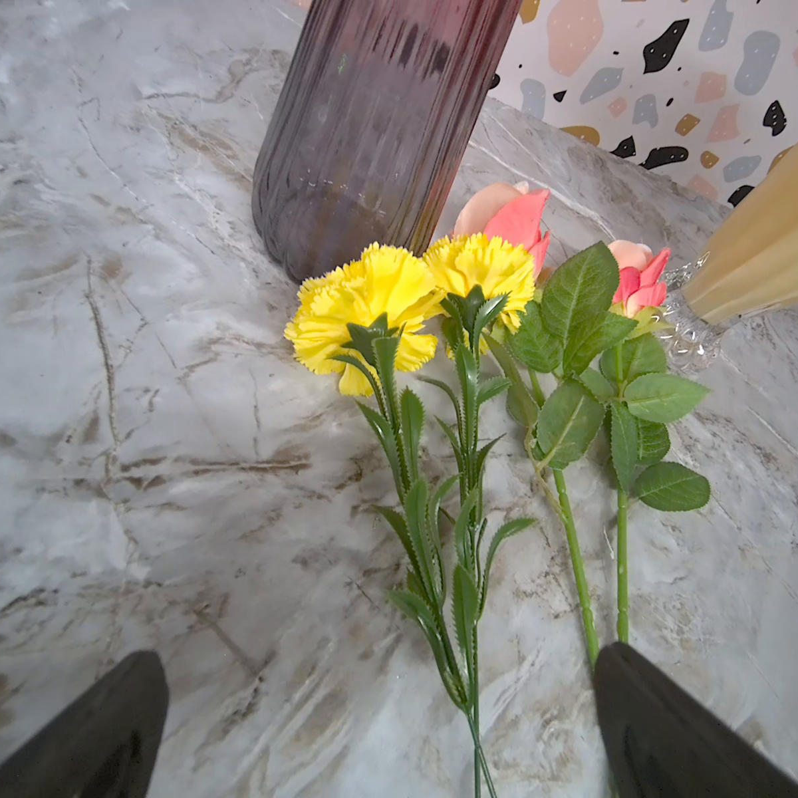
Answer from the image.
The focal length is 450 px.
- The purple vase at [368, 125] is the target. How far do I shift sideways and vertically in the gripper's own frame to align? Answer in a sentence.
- Aligning the claw with the purple vase at [368, 125] in the tool frame takes 0.004 m left and 0.105 m up.
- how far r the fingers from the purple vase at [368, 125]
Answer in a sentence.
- The distance separating the purple vase at [368, 125] from the fingertips is 0.191 m.
